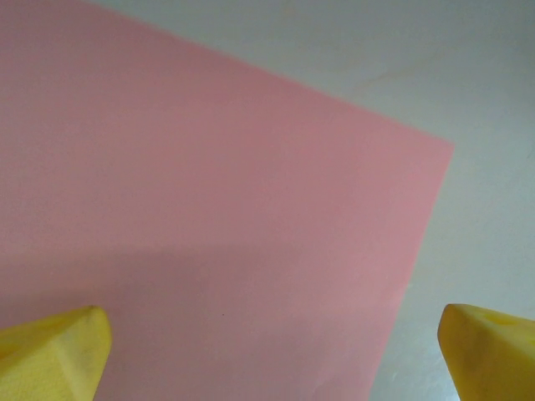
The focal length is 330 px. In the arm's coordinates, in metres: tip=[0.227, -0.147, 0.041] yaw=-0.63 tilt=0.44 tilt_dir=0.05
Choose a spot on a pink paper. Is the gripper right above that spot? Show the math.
Pink paper: at (240, 212)
Where the gripper would land: (247, 284)
Offset right in the picture: about -0.002 m
Offset up in the picture: about 0.027 m
Picture right, in the arm's axes = (cos(yaw), sin(yaw)) = (cos(-0.63), sin(-0.63)) = (0.808, -0.589)
Picture up, in the arm's axes = (-sin(yaw), cos(yaw)) = (0.589, 0.808)
Move = offset right * picture right + offset up * picture up = -0.002 * (0.808, -0.589) + 0.027 * (0.589, 0.808) = (0.014, 0.023) m
New position = tip + move = (0.227, -0.147) + (0.014, 0.023) = (0.241, -0.124) m
Length of the move = sqrt(0.014^2 + 0.023^2) = 0.027 m
Lined up (within 0.02 m)? 0.027 >= 0.02, so no
